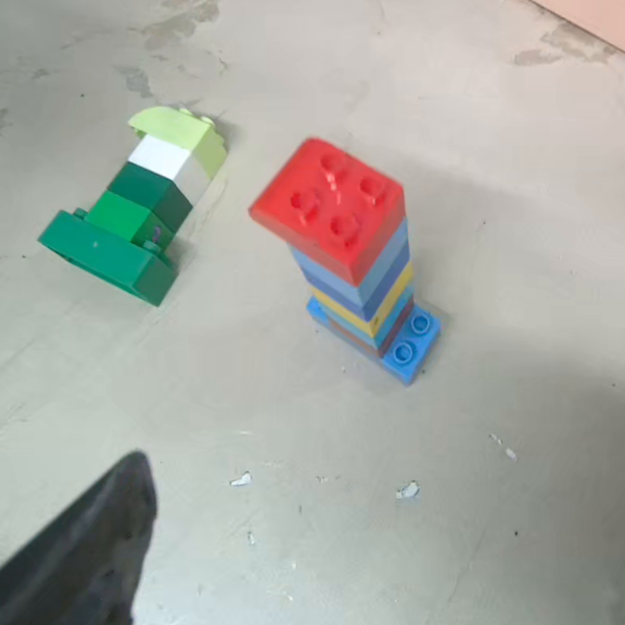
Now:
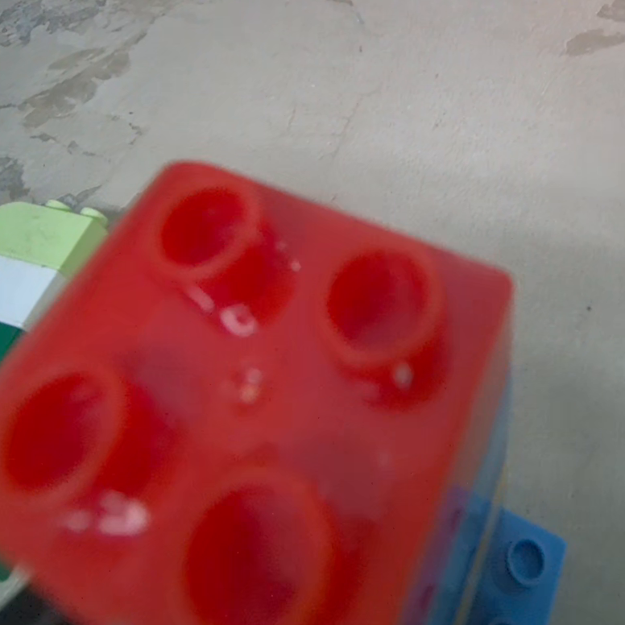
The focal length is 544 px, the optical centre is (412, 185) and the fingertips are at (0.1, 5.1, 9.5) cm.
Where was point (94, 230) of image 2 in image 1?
[210, 132]
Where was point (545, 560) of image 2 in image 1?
[427, 327]
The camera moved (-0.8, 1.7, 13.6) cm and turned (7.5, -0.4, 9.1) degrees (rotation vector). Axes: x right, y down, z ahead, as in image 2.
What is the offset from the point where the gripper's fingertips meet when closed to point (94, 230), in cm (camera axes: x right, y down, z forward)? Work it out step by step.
Match in image 1: (210, 132)
Lens distortion: small
Corrected for the turn = (210, 132) rotated by (-7.5, 0.4, -9.1) degrees = (214, 235)
Shift in x = 214 - 94 = 120 px
Pixels from centre = 214 - 412 = -198 px
Depth = (focal length * move right - pixels from centre * move ahead) / shift = (544 * (-0.8) - (-198) * 13.6) / 120 = (-435.2 - (-2692.8)) / 120 = 2257.6 / 120 = 18.8 cm
Right of the camera = (x - centre x) * depth / focal length = (94 - 412) * 18.8 / 544 = -11.0 cm
Down from the camera = (y - centre y) * depth / focal length = (230 - 185) * 18.8 / 544 = 1.6 cm
Offset = (right, down, depth) - fingertips = (-11.0, 1.6, 18.8) - (0.1, 5.1, 9.5) = (-11.1, -3.5, 9.3) cm
Between the fingers? no
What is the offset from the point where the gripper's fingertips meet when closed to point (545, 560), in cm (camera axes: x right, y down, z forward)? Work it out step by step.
Match in image 1: (427, 327)
Lens distortion: small
Corrected for the turn = (427, 327) rotated by (-7.5, 0.4, -9.1) degrees = (461, 401)
Shift in y = 401 - 560 = -159 px
Pixels from centre = 401 - 185 = 216 px
Depth = (focal length * move down - pixels from centre * move ahead) / shift = (544 * 1.7 - 216 * 13.6) / (-159) = (924.8 - 2937.6) / (-159) = -2012.8 / (-159) = 12.7 cm
Right of the camera ~ 3.1 cm
Down from the camera ~ 8.2 cm
Offset = (right, down, depth) - fingertips = (3.1, 8.2, 12.7) - (0.1, 5.1, 9.5) = (3.0, 3.1, 3.2) cm
Between the fingers? no
